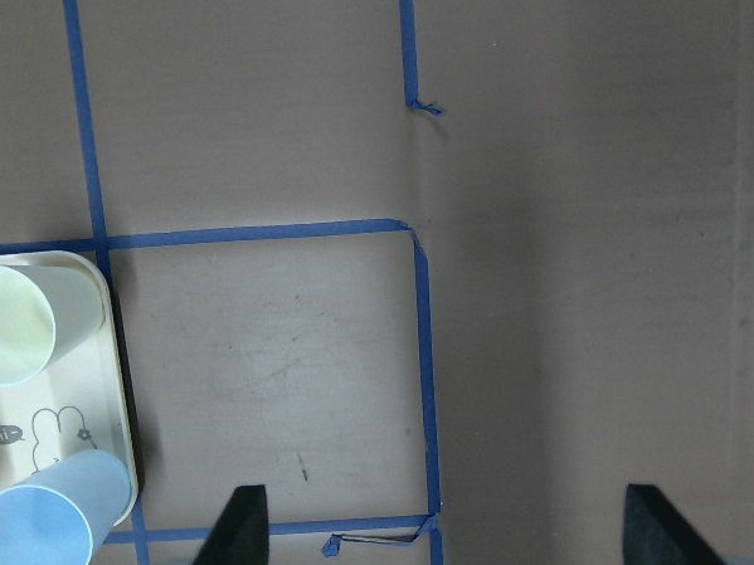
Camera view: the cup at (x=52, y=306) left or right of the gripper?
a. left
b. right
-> a
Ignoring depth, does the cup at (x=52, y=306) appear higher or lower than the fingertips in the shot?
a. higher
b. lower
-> a
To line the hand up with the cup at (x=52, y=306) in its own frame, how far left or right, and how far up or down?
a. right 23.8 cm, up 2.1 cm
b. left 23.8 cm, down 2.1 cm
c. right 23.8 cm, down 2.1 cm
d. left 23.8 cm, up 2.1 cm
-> d
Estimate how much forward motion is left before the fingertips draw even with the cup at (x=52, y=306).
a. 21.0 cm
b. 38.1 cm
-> a
